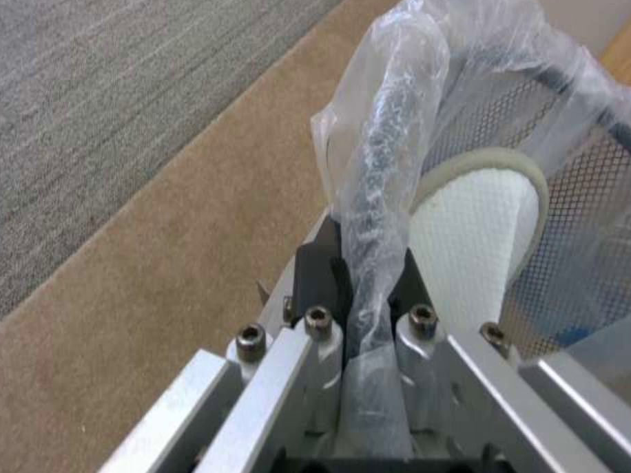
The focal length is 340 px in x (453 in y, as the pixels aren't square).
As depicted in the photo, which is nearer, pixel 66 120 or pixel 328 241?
pixel 328 241

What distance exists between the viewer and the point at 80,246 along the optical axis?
45.8 cm

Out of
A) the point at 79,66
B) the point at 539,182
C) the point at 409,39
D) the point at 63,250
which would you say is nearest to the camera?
the point at 409,39

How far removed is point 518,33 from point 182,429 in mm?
178

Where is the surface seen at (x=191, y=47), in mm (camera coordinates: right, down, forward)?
(-245, -280, 666)

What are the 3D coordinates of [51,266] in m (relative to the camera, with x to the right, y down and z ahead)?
(-0.351, 0.030, 0.443)

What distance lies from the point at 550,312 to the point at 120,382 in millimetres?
439

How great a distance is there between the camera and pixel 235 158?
573mm

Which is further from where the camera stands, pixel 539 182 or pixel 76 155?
pixel 76 155

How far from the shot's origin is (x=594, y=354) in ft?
0.615

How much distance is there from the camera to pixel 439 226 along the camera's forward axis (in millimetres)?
179

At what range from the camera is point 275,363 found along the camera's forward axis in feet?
0.254

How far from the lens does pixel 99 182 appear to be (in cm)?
50.8

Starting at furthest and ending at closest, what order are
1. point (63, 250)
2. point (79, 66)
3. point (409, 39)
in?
1. point (79, 66)
2. point (63, 250)
3. point (409, 39)

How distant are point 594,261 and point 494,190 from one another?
76 mm

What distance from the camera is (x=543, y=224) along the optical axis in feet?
0.645

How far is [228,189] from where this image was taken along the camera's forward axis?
0.544 m

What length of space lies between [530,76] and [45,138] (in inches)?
25.17

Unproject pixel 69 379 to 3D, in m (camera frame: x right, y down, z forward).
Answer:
(-0.289, 0.126, 0.391)

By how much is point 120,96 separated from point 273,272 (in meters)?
0.365

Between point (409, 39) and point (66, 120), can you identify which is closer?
point (409, 39)

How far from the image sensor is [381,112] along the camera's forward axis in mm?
116

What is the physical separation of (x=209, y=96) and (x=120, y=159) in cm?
17.6
